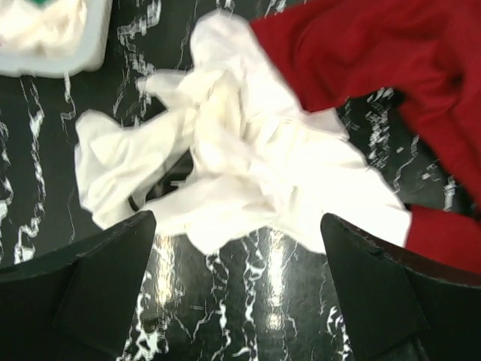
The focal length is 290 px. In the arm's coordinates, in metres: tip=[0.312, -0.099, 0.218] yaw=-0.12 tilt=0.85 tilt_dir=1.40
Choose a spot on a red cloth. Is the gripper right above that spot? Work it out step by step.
Red cloth: pixel (336, 50)
Spot straight below the gripper: (230, 199)
Error right in the image ~ 0.119 m
Error up in the image ~ 0.168 m
Image right, in the arm's axes = (cos(yaw), sin(yaw)) = (cos(-0.12), sin(-0.12)) = (0.993, -0.120)
Image up, in the arm's axes = (-sin(yaw), cos(yaw)) = (0.120, 0.993)
Move = error right * image right + error up * image up = 0.119 * (0.993, -0.120) + 0.168 * (0.120, 0.993) = (0.138, 0.153) m
Goal = tip + move = (0.312, -0.099) + (0.138, 0.153) = (0.450, 0.054) m
Distance to move = sqrt(0.138**2 + 0.153**2) = 0.206 m
Lined up (within 0.02 m)? 0.206 >= 0.02, so no
